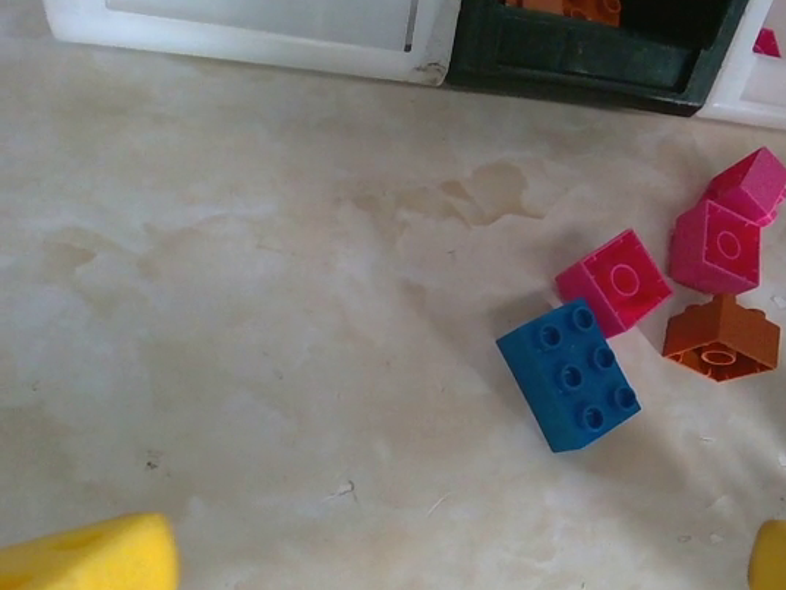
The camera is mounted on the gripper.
In this wrist-camera shot, is the pink brick located at (753, 189) to the right or the left of the blue lego located at (580, 397)?
right

Would a person carrying the pink brick located at (753, 189) over to the pink lego located at (619, 280) have to move it toward the right or the left side of the photo?
left

Compared to the pink brick located at (753, 189), which way vertically is the blue lego located at (580, 397) in the image, down or up?
down

In the frame, which way do you look from the pink lego located at (619, 280) to find the blue lego located at (580, 397): down or up?
down

Considering the gripper fingers open to 1 cm, is the pink brick located at (753, 189) narrow enough to fit between them? (Y/N)
N

